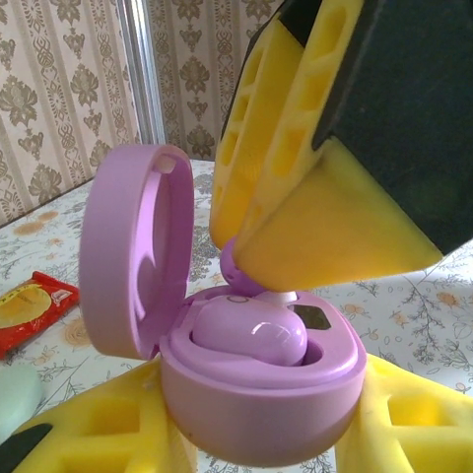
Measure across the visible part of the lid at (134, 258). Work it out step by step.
Real span ≈ 4.3 cm
Opposite edges: (128, 357), (143, 144)
Span in pixels = √((143 - 128)² + (357 - 144)²) = 214 px
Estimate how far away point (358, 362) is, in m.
0.077
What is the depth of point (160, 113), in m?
0.846
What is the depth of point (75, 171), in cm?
70.0
